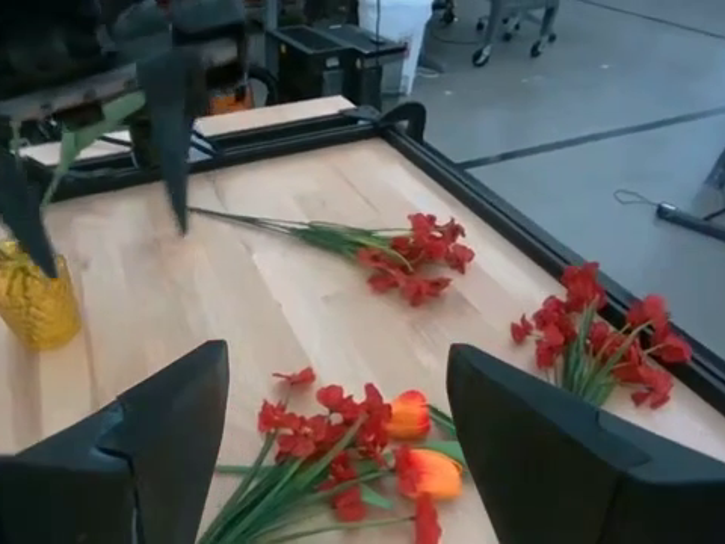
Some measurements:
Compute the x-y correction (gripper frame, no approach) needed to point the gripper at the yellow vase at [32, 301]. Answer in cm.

24.3cm left, then 11.7cm down.

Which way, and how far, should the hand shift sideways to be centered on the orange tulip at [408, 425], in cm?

7.5cm right.

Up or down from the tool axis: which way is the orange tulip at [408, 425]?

Down.

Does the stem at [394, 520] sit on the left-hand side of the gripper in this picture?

No.

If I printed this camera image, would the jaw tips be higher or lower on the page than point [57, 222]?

Lower.

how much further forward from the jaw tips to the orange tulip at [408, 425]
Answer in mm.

About 215mm.

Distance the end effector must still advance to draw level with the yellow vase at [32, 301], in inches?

About 11.6in.

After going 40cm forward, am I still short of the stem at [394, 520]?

No.

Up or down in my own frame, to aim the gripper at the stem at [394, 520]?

Down.

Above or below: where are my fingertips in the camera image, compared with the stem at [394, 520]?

Above.

